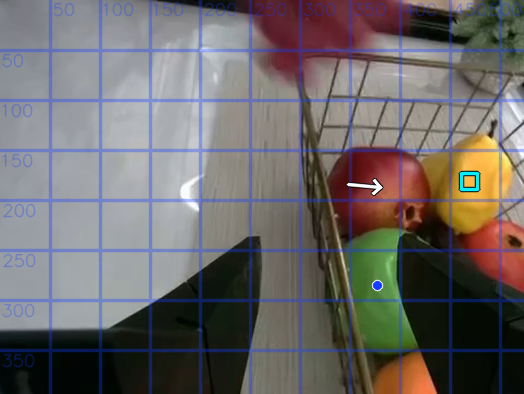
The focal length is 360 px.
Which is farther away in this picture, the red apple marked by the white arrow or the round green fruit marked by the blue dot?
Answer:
the red apple
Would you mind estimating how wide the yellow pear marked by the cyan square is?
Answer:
2.4 in
